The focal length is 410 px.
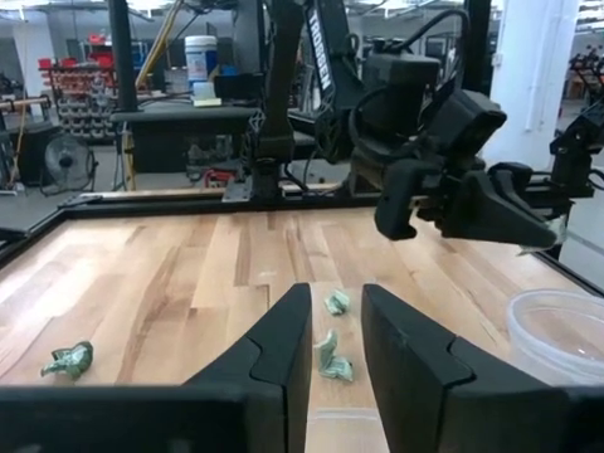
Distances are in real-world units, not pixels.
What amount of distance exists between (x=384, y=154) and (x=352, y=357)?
188 millimetres

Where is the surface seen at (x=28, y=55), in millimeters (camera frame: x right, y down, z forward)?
(-2574, -1603, 3796)

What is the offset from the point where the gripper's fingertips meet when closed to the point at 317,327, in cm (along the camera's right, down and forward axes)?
(0.6, 8.2, 30.2)

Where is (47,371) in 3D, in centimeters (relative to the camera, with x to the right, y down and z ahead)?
(-21.7, 12.4, 34.2)

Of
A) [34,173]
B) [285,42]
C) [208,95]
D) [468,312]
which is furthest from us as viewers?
[34,173]

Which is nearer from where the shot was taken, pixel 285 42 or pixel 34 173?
pixel 285 42

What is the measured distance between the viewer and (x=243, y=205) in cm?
73.8

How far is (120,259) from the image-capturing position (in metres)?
0.560

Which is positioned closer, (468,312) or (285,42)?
(468,312)

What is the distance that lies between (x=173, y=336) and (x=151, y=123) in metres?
0.784

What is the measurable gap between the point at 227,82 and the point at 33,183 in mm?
2958

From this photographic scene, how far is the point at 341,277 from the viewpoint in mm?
504

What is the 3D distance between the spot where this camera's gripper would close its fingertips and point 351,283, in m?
0.387

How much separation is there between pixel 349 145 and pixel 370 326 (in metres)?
0.355

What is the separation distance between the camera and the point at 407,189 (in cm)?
31.3

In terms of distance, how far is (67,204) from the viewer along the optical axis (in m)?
0.737

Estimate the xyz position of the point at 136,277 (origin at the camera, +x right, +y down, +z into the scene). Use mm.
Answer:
(-209, 64, 512)

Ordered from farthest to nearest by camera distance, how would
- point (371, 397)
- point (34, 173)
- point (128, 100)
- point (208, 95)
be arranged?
point (34, 173) > point (208, 95) > point (128, 100) > point (371, 397)

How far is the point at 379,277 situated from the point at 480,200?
20.9cm

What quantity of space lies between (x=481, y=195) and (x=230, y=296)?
285mm

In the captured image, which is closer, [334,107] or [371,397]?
[371,397]

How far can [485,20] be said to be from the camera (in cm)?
67.7

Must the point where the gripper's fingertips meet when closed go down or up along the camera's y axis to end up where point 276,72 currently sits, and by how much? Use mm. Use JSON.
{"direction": "up", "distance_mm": 254}

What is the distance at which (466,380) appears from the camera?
0.059 m

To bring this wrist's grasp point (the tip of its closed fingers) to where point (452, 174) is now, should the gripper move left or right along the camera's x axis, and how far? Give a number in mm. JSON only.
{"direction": "right", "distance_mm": 112}

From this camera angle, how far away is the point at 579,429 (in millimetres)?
36

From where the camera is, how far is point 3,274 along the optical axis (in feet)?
1.722
